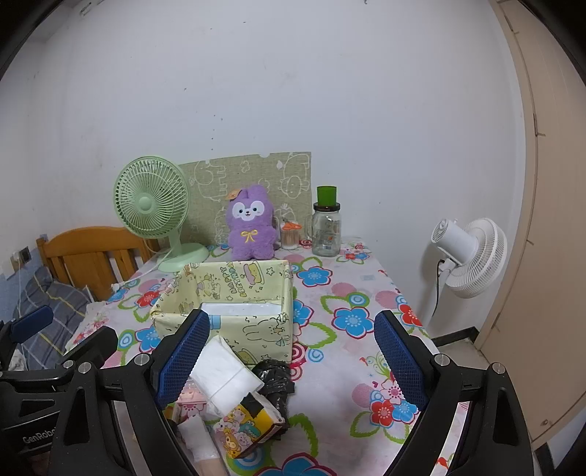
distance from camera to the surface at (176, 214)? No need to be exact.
50 cm
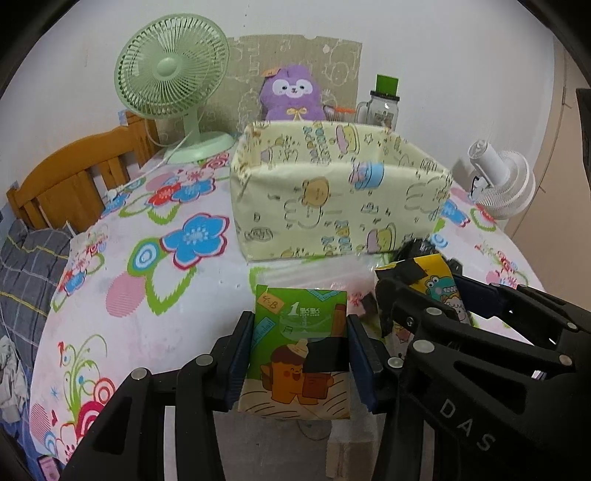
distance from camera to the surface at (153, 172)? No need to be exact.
38 cm
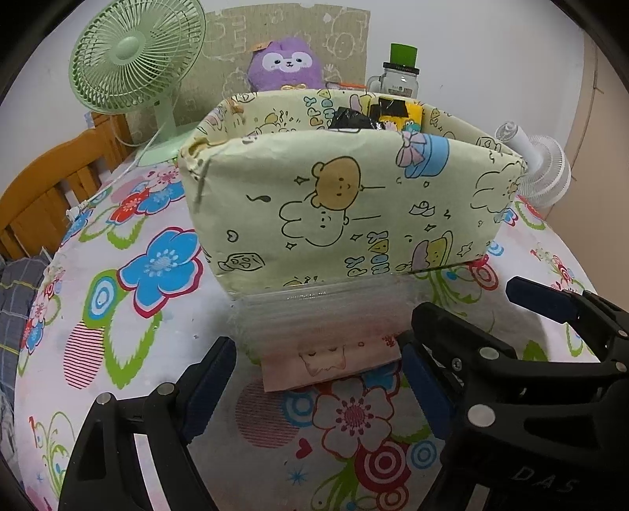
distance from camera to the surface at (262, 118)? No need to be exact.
18 cm
